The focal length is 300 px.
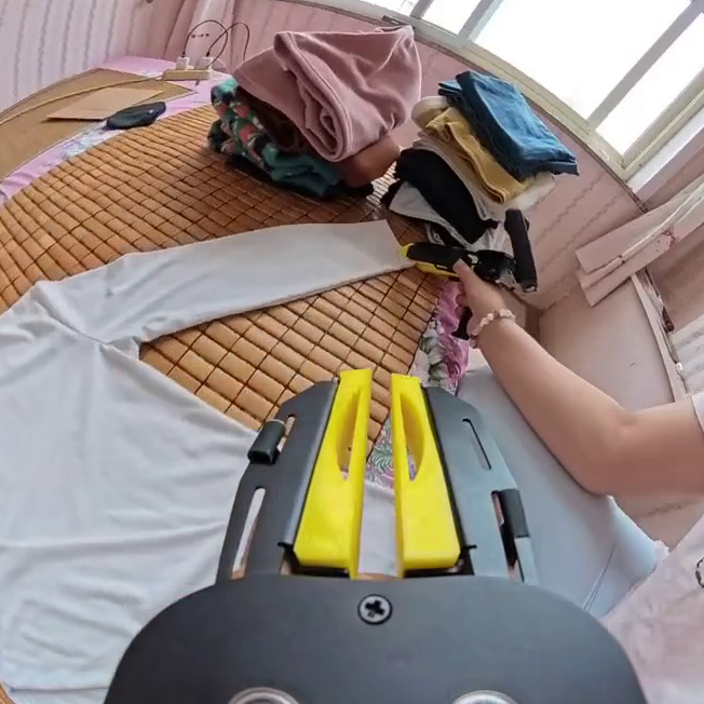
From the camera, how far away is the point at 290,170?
529mm

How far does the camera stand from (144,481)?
259 millimetres

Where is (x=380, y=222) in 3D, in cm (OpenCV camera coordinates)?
(5.5, -27.1, 60.6)

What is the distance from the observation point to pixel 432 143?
1.666 ft

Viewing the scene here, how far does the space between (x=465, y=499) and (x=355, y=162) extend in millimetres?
571

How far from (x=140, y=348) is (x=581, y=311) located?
182.4cm

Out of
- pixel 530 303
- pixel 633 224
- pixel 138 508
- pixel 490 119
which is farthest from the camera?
pixel 530 303

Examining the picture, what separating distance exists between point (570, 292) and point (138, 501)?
2.058m

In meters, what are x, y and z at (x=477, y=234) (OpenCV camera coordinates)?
(0.265, -0.256, 0.592)

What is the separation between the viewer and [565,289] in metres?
1.538

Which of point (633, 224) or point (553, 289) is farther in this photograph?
point (553, 289)

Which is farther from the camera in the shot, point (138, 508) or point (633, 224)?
point (633, 224)

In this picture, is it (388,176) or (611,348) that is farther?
(611,348)

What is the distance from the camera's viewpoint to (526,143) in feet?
1.531

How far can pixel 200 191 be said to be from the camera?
50.3 centimetres

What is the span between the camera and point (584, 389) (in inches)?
11.89

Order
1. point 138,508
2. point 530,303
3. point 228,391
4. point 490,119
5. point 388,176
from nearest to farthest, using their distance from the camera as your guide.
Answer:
point 138,508 < point 228,391 < point 490,119 < point 388,176 < point 530,303

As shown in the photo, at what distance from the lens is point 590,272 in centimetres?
126.1

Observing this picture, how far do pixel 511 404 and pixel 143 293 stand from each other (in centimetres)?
54.8

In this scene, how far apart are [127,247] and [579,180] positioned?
1.763 m

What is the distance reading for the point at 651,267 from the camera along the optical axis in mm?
1018

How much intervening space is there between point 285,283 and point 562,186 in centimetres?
154.1

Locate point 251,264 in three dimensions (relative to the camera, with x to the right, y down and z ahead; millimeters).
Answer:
(-157, -135, 448)
